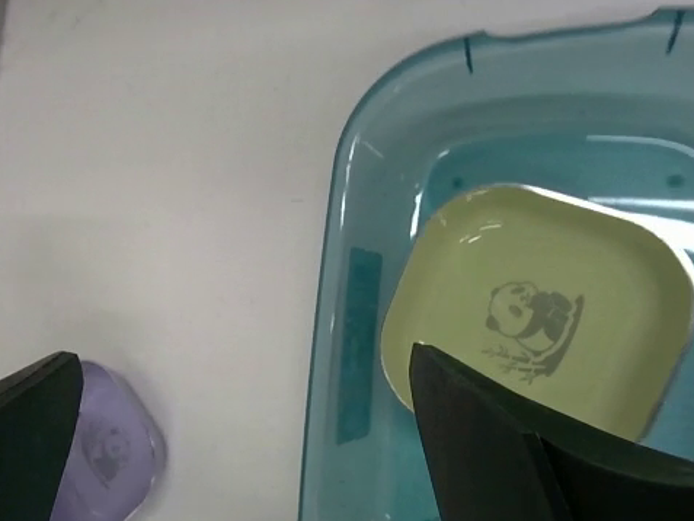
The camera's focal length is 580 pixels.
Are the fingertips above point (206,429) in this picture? yes
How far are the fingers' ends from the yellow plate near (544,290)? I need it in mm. approx. 263 millimetres
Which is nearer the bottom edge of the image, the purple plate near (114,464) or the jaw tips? the purple plate near (114,464)
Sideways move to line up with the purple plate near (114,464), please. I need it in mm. left: 127 millimetres
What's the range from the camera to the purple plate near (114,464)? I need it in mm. approx. 504 millimetres
